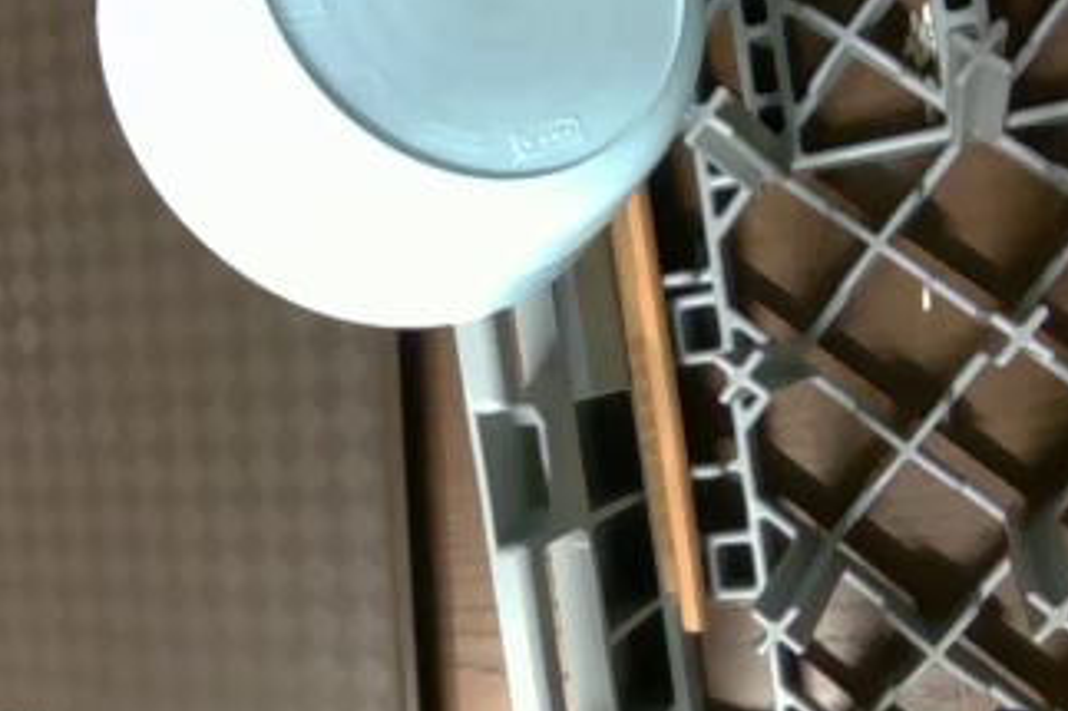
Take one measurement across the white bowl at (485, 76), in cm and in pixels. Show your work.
True span ≈ 10.9 cm
Opposite edges: (107, 76), (692, 76)
Span in the image = 692 - 107 = 585 px
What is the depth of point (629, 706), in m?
0.28
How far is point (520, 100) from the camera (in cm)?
18.5
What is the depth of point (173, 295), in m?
0.39
